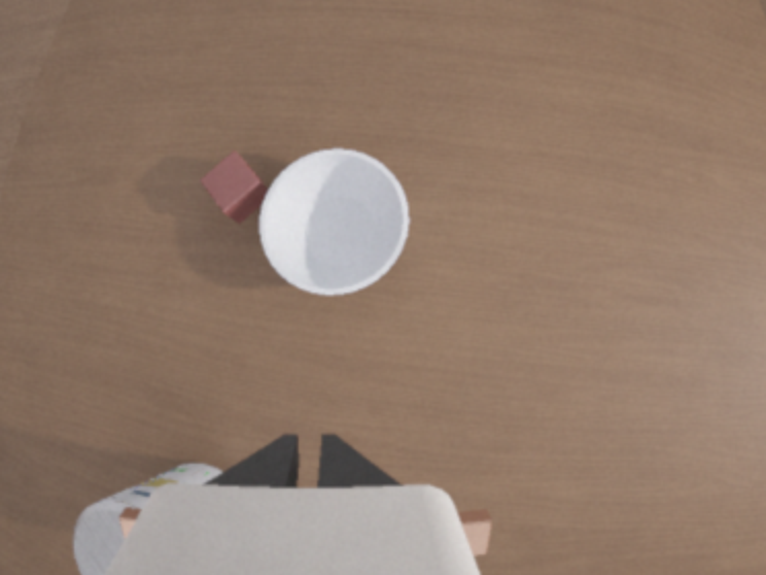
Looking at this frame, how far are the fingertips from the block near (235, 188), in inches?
The gap is 7.8 inches.
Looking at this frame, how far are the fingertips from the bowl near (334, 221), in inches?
The gap is 7.5 inches.
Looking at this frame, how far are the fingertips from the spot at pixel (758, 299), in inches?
The gap is 13.8 inches.
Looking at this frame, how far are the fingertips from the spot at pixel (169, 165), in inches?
The gap is 10.7 inches.
